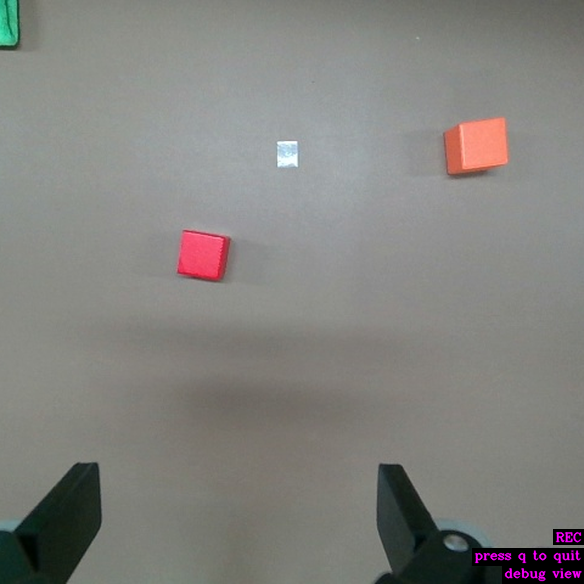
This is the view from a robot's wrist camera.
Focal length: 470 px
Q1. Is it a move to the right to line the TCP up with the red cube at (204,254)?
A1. no

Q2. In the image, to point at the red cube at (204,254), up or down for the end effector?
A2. up

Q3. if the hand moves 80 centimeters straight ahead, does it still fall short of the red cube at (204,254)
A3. no

